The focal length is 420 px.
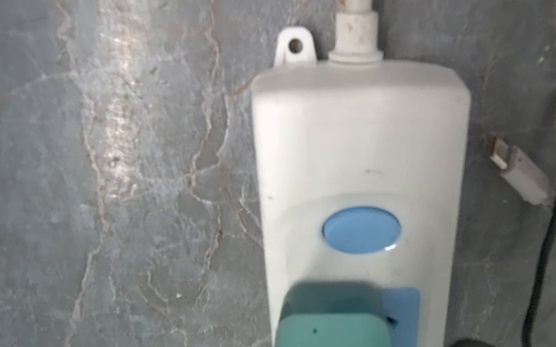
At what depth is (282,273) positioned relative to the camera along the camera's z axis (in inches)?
4.32

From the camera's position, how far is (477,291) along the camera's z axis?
0.144 m

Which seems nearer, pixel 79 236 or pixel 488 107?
pixel 488 107

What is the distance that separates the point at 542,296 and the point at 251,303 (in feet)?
0.349

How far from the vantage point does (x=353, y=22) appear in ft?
0.335

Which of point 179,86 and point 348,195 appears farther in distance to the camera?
point 179,86

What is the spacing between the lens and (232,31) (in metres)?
0.115

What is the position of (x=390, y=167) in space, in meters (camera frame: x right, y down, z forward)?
(0.027, -0.002, 0.097)

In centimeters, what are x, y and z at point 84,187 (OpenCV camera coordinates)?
(-5.9, 0.4, 13.7)

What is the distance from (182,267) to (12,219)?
0.178ft

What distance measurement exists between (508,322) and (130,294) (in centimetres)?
13.8

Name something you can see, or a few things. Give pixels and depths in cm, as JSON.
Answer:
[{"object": "white power strip", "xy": [357, 148], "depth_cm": 9.6}]

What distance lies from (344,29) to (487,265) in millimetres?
94

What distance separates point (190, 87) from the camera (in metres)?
0.122

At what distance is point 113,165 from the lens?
0.438 feet

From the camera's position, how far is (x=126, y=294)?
153 mm

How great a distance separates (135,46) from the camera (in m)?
0.118
